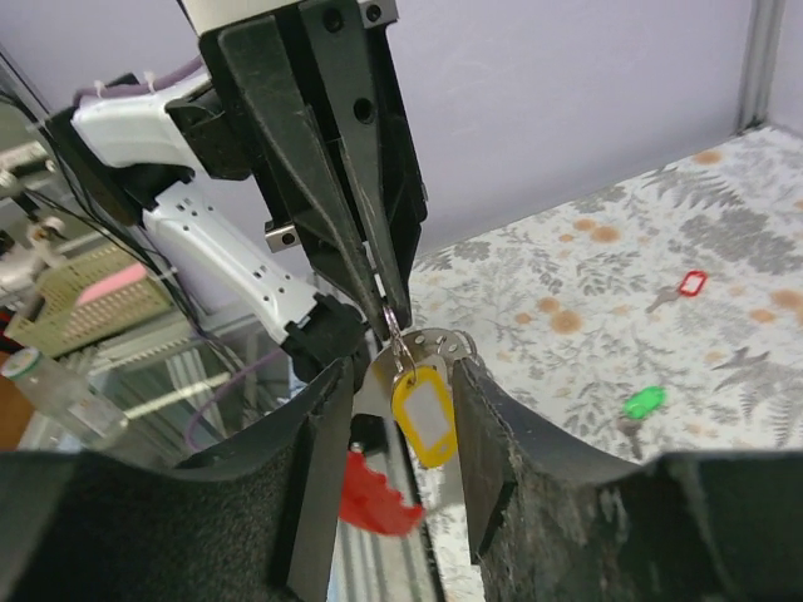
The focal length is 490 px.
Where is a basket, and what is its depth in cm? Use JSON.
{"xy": [54, 326], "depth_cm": 90.1}
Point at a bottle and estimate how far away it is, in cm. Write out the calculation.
Position in the image: (57, 391)
Opposite edges: (10, 356), (117, 438)
Span in pixels = sqrt((117 - 10)**2 + (438 - 356)**2) = 135 px
Actual span ~ 17.3 cm
Depth = focal length * actual span / span in pixels = 490 * 17.3 / 135 = 62.8 cm
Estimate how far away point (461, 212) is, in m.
0.854
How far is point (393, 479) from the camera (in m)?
0.532
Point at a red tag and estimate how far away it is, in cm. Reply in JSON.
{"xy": [695, 279], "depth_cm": 60.4}
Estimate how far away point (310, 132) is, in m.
0.178
